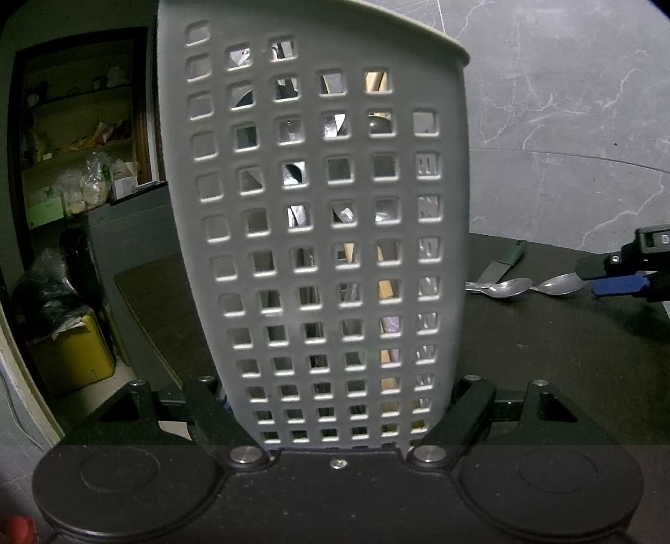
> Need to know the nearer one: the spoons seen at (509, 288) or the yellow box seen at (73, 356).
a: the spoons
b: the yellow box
a
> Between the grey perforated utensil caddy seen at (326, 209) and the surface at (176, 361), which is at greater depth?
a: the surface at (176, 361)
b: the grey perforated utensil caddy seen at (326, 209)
a
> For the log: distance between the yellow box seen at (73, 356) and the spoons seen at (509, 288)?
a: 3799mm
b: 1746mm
b
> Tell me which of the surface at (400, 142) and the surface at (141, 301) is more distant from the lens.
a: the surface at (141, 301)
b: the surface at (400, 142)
a
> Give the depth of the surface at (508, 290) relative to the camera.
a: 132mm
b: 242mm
b
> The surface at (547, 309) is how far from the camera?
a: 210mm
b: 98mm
a
